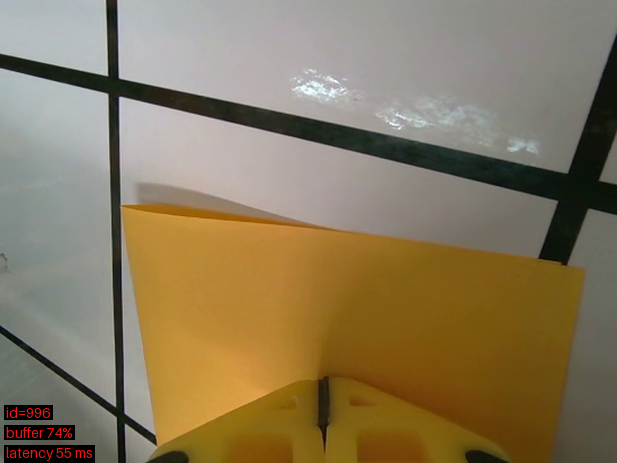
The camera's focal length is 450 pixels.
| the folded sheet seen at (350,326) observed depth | 8.4 cm. |
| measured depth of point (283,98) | 8.3 cm. |
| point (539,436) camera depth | 7.2 cm. |
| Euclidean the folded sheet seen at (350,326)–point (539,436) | 3.7 cm. |
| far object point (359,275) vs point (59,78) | Point (59,78). |
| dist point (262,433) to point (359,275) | 3.1 cm. |
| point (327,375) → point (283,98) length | 5.5 cm. |
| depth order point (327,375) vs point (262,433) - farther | Point (327,375). |
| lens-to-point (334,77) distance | 7.7 cm. |
